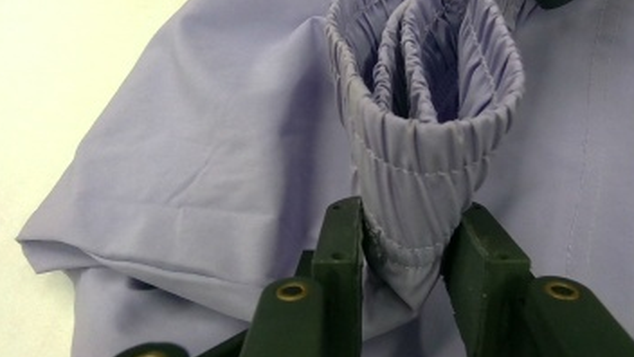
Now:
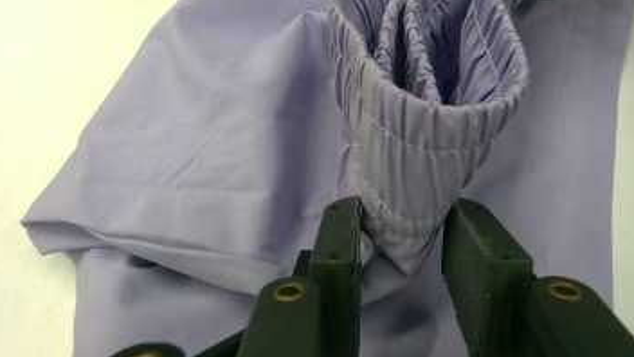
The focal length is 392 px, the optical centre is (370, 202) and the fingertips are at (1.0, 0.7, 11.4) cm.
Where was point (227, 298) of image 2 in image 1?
[231, 326]
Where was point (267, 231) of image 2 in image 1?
[272, 256]
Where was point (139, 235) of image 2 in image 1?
[138, 258]
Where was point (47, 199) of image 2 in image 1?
[42, 216]
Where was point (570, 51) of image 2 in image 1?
[591, 60]
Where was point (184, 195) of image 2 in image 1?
[185, 215]
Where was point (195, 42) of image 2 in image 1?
[198, 49]
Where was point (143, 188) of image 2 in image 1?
[142, 206]
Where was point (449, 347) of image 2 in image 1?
out of view
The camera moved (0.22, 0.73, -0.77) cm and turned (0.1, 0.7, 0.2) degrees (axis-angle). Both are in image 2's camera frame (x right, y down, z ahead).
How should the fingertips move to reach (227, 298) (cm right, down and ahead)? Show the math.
Match in image 1: (231, 326)
Lens distortion: small
With the camera's turn undone = (231, 326) rotated by (-0.1, -0.7, -0.2) degrees = (226, 328)
Shift in y = 328 - 298 = 30 px
Pixels from centre = 328 - 202 = 126 px
Depth = (focal length × move down - pixels from centre × move ahead) / shift = (392 × 0.73 - 126 × (-0.77)) / 30 = (286.16 - (-97.02)) / 30 = 383.18 / 30 = 12.8 cm
Right of the camera = (x - centre x) × depth / focal length = (227 - 370) × 12.8 / 392 = -4.7 cm
Down from the camera = (y - centre y) × depth / focal length = (298 - 202) × 12.8 / 392 = 3.1 cm
Offset = (right, down, depth) - fingertips = (-4.7, 3.1, 12.8) - (1.0, 0.7, 11.4) = (-5.7, 2.4, 1.4) cm
Between the fingers? no
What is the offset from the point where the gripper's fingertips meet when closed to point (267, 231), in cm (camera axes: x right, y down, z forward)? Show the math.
Match in image 1: (272, 256)
Lens distortion: small
With the camera's turn undone = (272, 256) rotated by (-0.1, -0.7, -0.2) degrees = (267, 257)
Shift in y = 257 - 231 = 26 px
Pixels from centre = 257 - 202 = 55 px
Depth = (focal length × move down - pixels from centre × move ahead) / shift = (392 × 0.73 - 55 × (-0.77)) / 26 = (286.16 - (-42.35)) / 26 = 328.51 / 26 = 12.6 cm
Right of the camera = (x - centre x) × depth / focal length = (267 - 370) × 12.6 / 392 = -3.3 cm
Down from the camera = (y - centre y) × depth / focal length = (231 - 202) × 12.6 / 392 = 0.9 cm
Offset = (right, down, depth) - fingertips = (-3.3, 0.9, 12.6) - (1.0, 0.7, 11.4) = (-4.3, 0.2, 1.2) cm
Between the fingers? maybe
